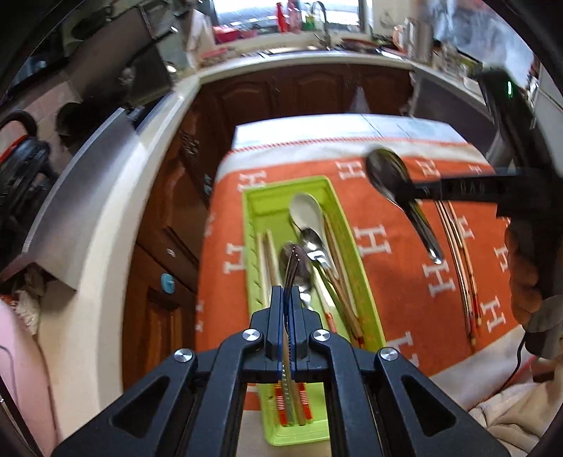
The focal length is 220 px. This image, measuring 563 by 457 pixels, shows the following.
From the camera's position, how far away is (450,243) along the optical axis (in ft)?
0.828

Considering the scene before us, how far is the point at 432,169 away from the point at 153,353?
0.604 m

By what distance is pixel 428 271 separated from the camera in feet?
0.783

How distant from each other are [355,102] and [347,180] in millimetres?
830

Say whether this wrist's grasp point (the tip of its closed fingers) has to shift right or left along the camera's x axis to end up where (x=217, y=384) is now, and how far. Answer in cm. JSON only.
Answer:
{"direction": "left", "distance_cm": 1.9}

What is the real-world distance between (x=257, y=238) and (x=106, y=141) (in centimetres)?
32.3

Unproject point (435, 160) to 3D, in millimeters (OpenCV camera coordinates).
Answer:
(339, -171, 361)

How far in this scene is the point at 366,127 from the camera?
45.2 centimetres

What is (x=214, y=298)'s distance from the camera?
10.18 inches

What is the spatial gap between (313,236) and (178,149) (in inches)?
18.43

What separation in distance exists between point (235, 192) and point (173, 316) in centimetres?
26.1

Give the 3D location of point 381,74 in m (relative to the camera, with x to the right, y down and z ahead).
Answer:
(0.510, -0.825, 0.766)

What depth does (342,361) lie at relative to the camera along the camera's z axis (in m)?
0.064

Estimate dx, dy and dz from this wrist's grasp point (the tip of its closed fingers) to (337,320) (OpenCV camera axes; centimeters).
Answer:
(6.2, 5.4, 8.5)

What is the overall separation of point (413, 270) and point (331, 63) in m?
0.967

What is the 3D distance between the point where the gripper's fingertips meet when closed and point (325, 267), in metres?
0.124

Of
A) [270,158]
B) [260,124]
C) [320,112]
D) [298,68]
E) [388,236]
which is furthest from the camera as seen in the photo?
[320,112]

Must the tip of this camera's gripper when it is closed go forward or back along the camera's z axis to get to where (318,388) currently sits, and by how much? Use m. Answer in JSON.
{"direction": "forward", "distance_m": 0.053}

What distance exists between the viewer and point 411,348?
19.1 centimetres

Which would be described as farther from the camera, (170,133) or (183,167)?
(183,167)

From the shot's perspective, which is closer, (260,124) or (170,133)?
(170,133)

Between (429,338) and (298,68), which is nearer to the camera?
(429,338)

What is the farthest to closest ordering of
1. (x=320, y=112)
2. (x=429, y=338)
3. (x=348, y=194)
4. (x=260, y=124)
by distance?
(x=320, y=112) > (x=260, y=124) > (x=348, y=194) > (x=429, y=338)

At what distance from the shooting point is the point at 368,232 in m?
0.285

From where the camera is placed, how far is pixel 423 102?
0.766 metres

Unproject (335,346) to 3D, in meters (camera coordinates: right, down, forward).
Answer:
(0.021, 0.041, 0.073)

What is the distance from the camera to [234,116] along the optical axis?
89.6cm
